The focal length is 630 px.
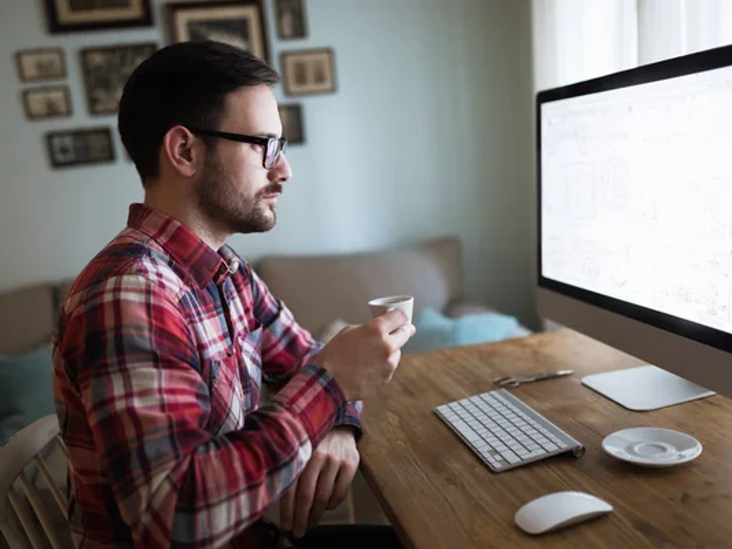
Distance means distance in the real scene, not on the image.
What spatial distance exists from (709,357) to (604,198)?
1.14ft

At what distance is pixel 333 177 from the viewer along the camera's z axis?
2.93 meters

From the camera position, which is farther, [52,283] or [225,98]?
[52,283]

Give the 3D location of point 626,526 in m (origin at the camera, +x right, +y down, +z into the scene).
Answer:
(0.32, 0.31, 0.79)

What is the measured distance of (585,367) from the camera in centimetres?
137

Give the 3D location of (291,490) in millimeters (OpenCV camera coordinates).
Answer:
(-117, 342, 998)

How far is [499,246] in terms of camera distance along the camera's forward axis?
3150 millimetres

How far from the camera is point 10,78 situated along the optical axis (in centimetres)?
263

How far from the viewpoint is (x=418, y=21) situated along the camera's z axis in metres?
2.87

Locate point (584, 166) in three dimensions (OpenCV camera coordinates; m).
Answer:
(0.43, -0.21, 1.24)

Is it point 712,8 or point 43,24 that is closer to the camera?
point 712,8

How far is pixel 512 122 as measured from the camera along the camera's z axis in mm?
3045

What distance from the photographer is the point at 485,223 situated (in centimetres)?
312

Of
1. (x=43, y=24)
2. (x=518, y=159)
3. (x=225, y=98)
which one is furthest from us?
(x=518, y=159)

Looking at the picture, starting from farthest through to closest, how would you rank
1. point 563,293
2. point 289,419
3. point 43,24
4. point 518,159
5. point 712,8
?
point 518,159 → point 43,24 → point 712,8 → point 563,293 → point 289,419

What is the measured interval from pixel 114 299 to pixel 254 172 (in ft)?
1.22

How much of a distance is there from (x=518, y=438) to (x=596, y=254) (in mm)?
421

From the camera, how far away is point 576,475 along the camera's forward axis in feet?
3.02

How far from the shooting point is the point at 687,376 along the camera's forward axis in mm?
1045

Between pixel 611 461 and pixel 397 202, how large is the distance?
2.17 meters

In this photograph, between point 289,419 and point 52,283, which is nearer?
point 289,419

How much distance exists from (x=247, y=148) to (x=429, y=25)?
2074mm

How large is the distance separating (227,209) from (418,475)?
1.79ft
